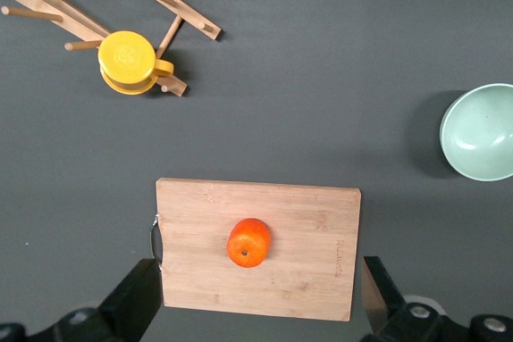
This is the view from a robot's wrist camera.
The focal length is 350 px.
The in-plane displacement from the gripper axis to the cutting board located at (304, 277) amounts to 4.3 cm to the right and 19.0 cm down.
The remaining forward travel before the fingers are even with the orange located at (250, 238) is 34.5 cm.
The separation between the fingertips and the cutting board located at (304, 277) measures 44.8 cm.
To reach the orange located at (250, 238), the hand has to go left.
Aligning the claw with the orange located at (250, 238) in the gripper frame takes 4.0 cm to the left and 10.2 cm down.
